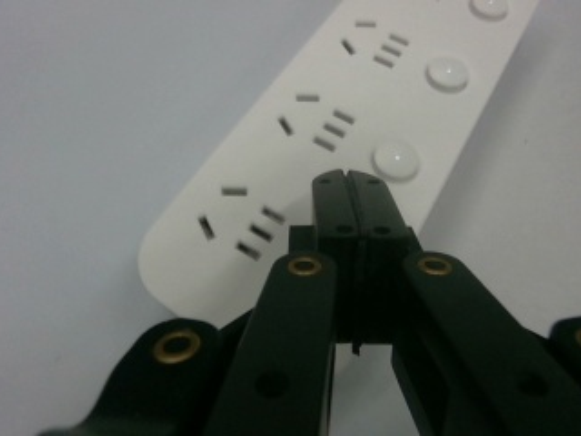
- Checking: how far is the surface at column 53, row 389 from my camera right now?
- Looks like 13.1 centimeters.
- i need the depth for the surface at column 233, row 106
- Its depth is about 17.5 centimeters.
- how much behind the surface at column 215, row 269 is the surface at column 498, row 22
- 3.5 centimeters more distance.
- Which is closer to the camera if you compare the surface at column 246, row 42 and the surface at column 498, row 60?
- The surface at column 498, row 60, I think.
